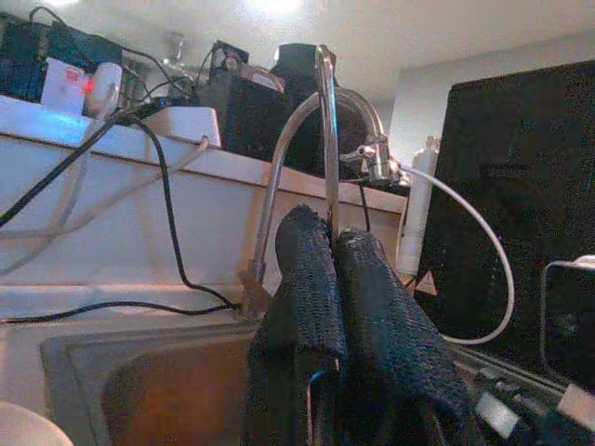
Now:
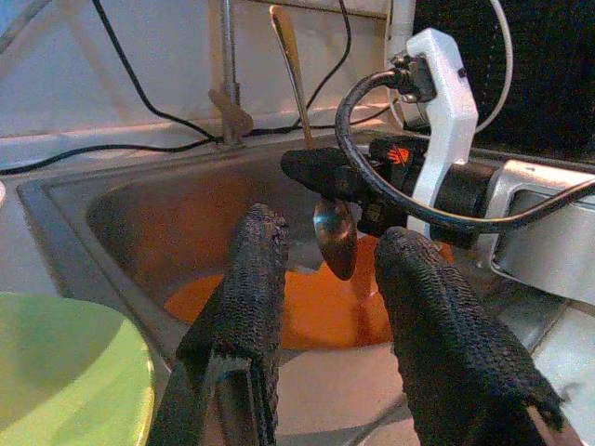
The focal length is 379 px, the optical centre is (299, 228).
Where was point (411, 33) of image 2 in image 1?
[422, 236]
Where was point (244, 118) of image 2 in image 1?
[265, 297]
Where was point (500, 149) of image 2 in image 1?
[502, 361]
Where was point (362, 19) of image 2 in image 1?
[379, 212]
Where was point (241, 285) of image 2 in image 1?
on the gripper
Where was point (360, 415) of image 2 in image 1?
out of view
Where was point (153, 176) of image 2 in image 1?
[170, 345]
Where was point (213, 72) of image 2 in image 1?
[244, 246]
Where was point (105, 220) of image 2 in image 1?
[116, 396]
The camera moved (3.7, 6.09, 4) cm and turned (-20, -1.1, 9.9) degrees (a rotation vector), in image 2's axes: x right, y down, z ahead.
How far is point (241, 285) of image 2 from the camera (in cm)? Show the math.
In image 1: it moves with the camera, so can't triangulate
Estimated depth ≈ 7.1 cm
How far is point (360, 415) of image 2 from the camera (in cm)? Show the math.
In image 1: out of view, so can't triangulate
Estimated depth ≈ 13.9 cm
